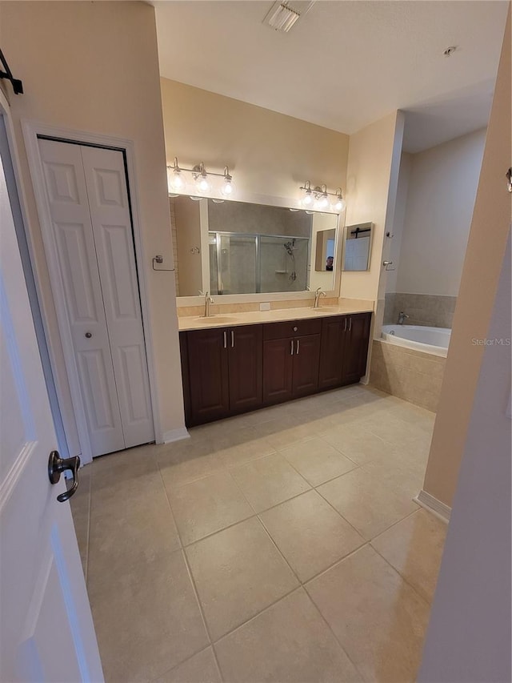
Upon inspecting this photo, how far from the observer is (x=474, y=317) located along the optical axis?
1318 millimetres

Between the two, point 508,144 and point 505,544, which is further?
point 508,144

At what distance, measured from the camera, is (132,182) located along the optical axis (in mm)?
1759

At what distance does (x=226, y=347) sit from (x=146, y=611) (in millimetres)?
1628

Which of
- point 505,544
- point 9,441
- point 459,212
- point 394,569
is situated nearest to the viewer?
point 9,441

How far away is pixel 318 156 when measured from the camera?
3.00 metres

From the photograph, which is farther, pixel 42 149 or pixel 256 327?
pixel 256 327

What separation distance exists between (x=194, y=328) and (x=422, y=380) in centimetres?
227

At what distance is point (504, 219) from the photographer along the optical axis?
1.15m

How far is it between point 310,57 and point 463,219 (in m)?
2.48

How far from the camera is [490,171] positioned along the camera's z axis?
120cm

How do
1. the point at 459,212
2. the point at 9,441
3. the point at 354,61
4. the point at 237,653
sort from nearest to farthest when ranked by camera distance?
the point at 9,441 < the point at 237,653 < the point at 354,61 < the point at 459,212

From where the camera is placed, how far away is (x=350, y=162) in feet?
10.4

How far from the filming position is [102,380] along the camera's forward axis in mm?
1935

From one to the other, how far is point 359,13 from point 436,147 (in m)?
2.36

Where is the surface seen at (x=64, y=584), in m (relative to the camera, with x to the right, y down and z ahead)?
(-0.45, 0.57, 0.64)

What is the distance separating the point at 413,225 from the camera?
144 inches

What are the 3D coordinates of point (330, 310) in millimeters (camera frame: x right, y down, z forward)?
(857, -361, 3189)

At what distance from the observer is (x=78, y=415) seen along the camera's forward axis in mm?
1874

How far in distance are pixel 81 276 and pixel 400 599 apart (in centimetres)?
237

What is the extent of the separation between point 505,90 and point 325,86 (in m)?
1.68

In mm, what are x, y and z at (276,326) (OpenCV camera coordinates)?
(190, -141, 2562)
